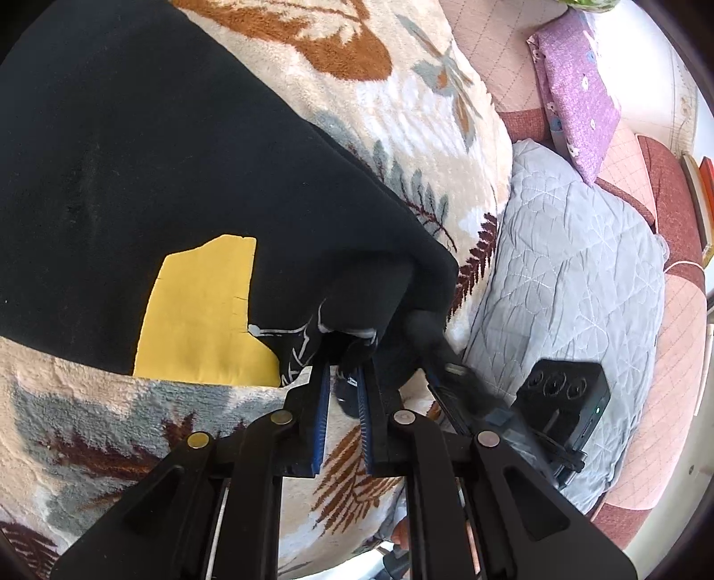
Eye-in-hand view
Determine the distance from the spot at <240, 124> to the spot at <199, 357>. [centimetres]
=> 9.0 centimetres
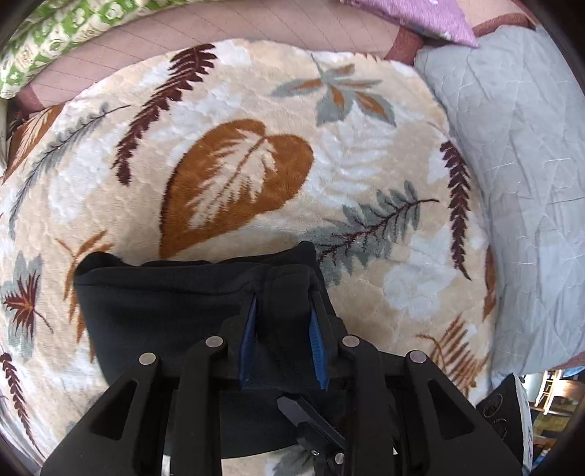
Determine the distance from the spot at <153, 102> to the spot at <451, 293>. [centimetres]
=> 41.4 centimetres
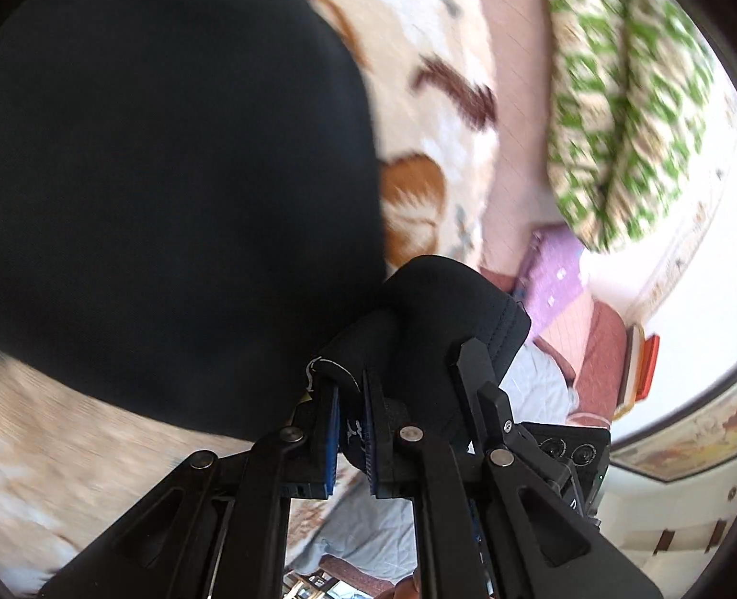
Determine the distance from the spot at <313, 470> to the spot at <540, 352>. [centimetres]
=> 63.3 centimetres
